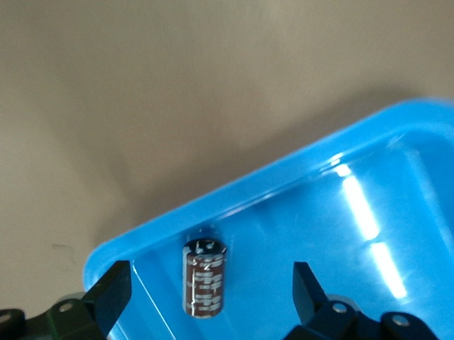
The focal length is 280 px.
Should someone behind the camera, looking the same way, grab the tray at <299, 234> with their left or right hand to avoid reaching across their body? Return JSON.
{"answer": "right"}
Does the right half of the photo contain less or more of the tray at <299, 234> than the left half? Return JSON.
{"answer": "more"}
